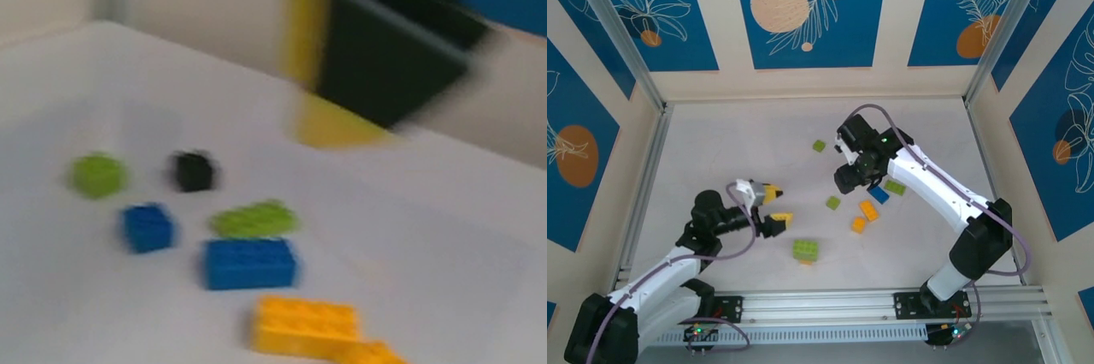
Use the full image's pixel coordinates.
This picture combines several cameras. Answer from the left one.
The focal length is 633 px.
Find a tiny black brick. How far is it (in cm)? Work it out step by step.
Pixel: (196, 169)
Opposite edges: (169, 172), (217, 172)
Size in the image = 217 - 169 = 48 px
Physical size ≈ 4.0 cm
Distance = focal length × physical size / size in the image = 633 × 4.0 / 48 = 52.8 cm
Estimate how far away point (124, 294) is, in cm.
40.4
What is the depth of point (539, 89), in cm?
70.8
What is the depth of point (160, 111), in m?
0.64
